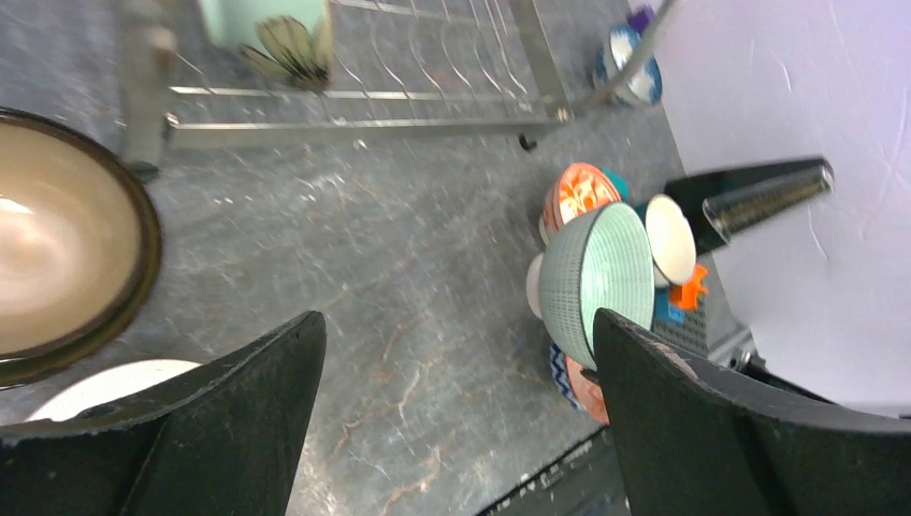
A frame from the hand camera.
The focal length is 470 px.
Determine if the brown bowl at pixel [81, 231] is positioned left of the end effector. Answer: yes
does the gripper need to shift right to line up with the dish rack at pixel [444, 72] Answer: no
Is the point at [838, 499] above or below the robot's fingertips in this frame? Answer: below
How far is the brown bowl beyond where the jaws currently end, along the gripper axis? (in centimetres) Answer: 8.5cm
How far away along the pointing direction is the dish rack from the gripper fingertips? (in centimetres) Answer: 37.5cm
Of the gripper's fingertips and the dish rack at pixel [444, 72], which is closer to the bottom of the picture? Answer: the gripper's fingertips
